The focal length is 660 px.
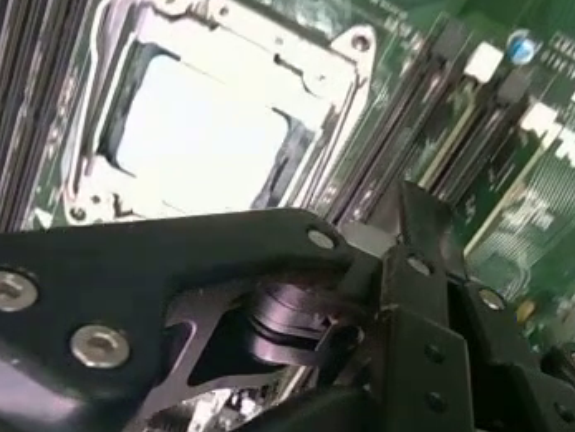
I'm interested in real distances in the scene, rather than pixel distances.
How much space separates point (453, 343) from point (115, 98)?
5.41 inches

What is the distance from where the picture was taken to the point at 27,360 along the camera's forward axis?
0.229ft

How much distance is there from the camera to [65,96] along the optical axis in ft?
0.68

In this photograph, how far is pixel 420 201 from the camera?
158 mm

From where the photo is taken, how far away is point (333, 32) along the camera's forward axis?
185 millimetres

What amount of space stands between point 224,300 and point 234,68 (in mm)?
102

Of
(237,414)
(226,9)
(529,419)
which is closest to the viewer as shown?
(529,419)

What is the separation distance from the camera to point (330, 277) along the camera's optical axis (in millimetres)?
117

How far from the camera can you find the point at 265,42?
186mm

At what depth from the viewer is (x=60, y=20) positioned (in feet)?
0.64

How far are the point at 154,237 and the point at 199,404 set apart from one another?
17.9 centimetres

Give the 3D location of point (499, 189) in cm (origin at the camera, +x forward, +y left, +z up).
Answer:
(17.0, -5.6, 0.7)

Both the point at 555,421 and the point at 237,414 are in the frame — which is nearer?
the point at 555,421

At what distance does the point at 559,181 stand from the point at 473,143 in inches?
1.21

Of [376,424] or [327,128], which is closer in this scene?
[376,424]

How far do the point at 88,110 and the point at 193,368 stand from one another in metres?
0.12

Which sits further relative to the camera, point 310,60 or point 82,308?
point 310,60

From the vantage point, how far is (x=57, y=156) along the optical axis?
0.718 feet

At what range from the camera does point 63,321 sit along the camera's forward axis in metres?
0.08

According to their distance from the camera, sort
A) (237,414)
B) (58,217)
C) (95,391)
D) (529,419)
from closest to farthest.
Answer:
(95,391) → (529,419) → (58,217) → (237,414)

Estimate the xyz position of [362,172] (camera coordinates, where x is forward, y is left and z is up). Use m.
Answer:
(0.202, -0.023, 0.013)

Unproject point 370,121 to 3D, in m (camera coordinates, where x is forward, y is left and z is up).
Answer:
(0.194, -0.025, 0.028)

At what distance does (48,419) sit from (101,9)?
14.6cm
